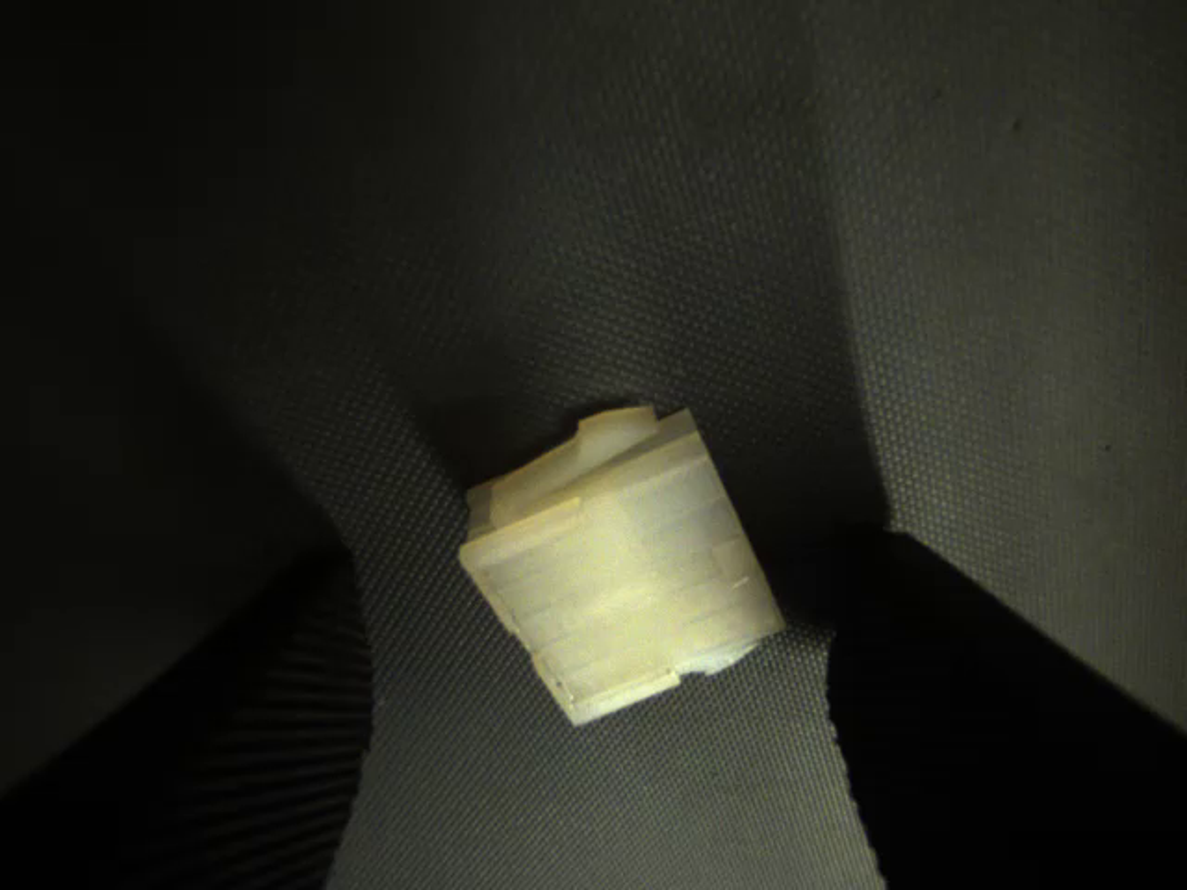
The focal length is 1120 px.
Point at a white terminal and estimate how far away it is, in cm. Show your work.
Location: (607, 551)
Opposite edges: (497, 615), (732, 508)
Span in pixels = √((732 - 497)² + (615 - 508)²) = 258 px
Actual span ≈ 2.6 cm
Distance = focal length × actual span / span in pixels = 1120 × 2.6 / 258 = 11.3 cm
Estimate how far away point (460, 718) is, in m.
0.13
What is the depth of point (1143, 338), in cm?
11.2
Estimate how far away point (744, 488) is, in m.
0.12
